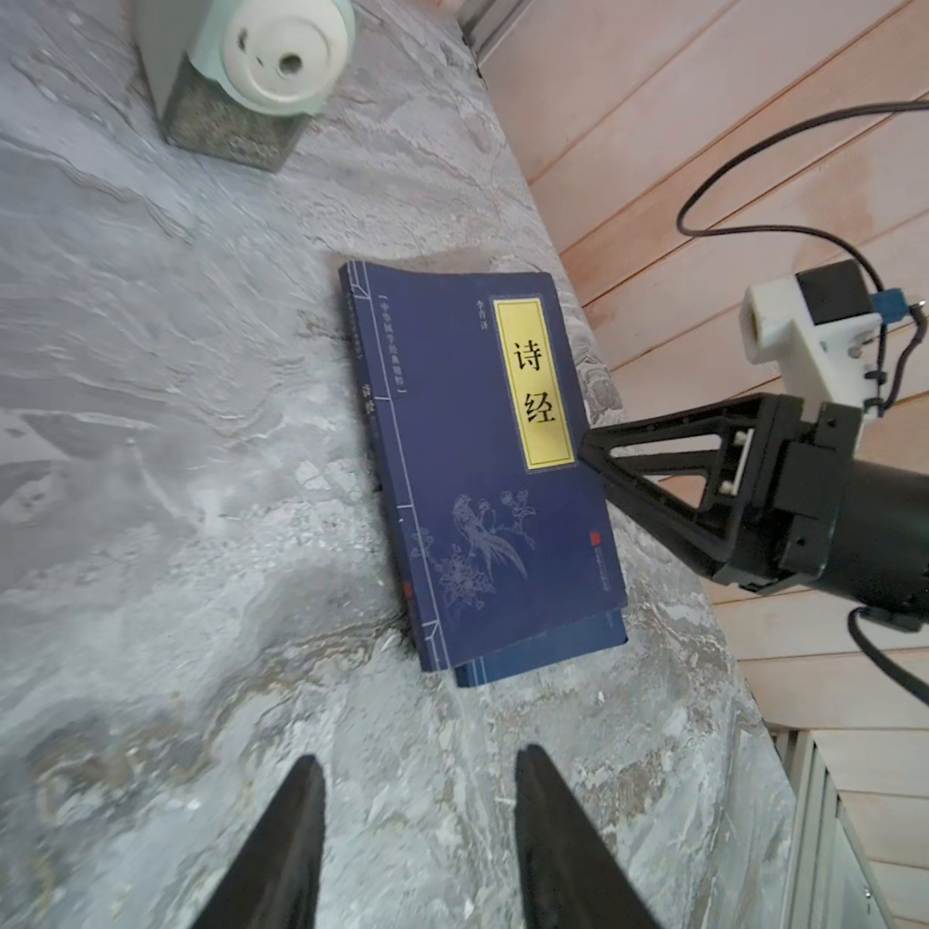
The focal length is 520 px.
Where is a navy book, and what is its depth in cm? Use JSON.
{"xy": [472, 401], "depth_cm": 26.1}
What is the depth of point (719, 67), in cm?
38.8
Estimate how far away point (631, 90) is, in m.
0.423
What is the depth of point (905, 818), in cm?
50.3
